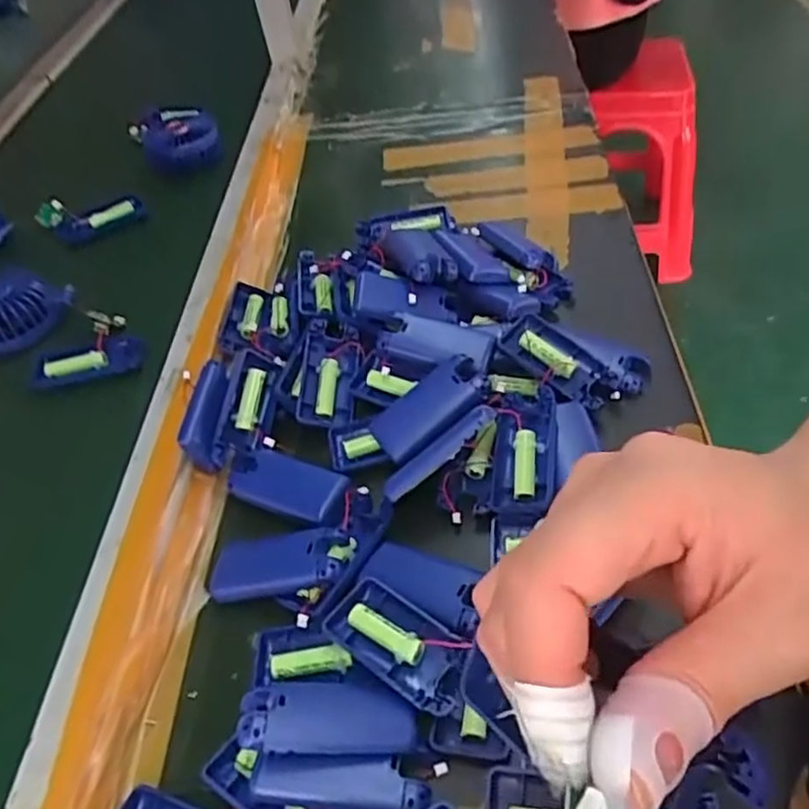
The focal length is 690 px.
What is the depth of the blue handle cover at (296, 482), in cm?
51.7
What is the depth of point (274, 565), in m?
0.466
